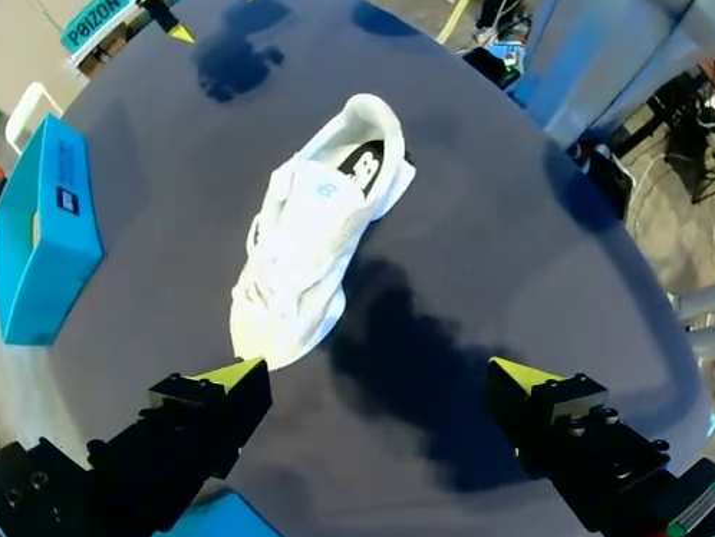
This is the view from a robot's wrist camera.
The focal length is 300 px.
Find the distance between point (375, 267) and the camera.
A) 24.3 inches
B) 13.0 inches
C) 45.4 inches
B)
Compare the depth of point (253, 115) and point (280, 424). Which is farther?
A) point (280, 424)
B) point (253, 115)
B)
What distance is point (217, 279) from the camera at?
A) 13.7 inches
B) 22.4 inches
A)
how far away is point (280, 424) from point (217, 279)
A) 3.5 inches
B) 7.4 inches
B)
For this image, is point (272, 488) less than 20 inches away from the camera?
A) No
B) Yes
B)
